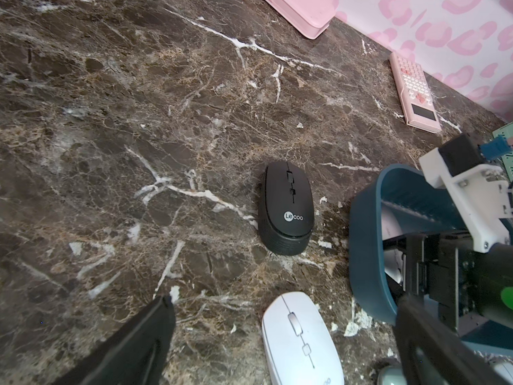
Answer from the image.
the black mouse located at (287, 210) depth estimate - 231 millimetres
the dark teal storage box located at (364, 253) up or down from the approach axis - down
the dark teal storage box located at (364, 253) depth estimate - 230 millimetres
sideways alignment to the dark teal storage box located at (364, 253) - 80 millimetres right
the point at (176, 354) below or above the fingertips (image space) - below
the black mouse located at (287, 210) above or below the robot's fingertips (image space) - above
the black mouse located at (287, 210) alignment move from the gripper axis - 4 millimetres right / 44 millimetres down
